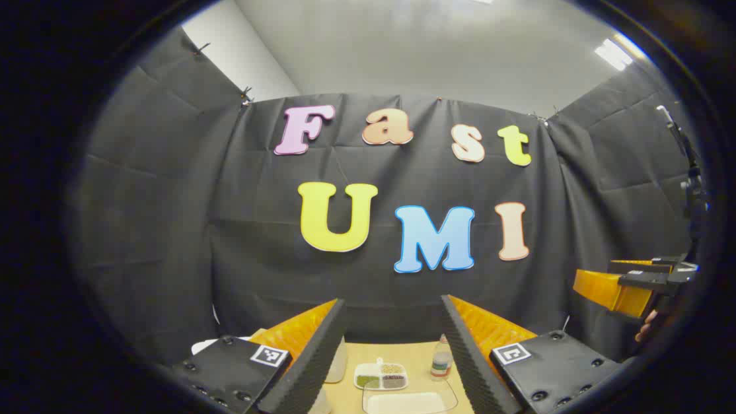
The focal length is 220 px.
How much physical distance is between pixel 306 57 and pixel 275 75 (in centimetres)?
44.5

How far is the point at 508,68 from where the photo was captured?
141.5 cm

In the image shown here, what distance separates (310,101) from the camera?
1067mm

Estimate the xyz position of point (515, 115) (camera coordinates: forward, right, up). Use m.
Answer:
(0.934, 0.876, 0.641)

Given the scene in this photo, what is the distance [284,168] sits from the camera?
977mm

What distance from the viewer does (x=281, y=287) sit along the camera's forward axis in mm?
853

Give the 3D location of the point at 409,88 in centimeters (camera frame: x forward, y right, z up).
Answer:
(221.7, 48.2, 169.7)

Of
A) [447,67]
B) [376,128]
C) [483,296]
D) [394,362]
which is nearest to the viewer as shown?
[394,362]

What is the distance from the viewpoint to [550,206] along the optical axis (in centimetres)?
72.9

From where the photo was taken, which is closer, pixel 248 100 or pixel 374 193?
pixel 374 193

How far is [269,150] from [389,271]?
908 millimetres

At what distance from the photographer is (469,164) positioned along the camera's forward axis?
3.010ft

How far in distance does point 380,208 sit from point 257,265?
0.658m

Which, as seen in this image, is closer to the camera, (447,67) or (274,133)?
(274,133)

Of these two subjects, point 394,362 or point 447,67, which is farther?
point 447,67

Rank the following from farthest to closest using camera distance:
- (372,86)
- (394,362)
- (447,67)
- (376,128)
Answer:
(372,86) > (447,67) > (376,128) > (394,362)

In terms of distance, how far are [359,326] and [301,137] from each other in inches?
42.87

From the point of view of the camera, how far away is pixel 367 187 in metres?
0.940

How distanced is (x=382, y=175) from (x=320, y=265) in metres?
0.538

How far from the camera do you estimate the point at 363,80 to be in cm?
222.1

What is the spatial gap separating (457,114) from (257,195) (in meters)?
1.145

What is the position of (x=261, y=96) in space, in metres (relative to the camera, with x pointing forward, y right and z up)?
(1.749, -1.165, 1.325)

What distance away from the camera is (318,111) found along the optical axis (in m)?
1.044
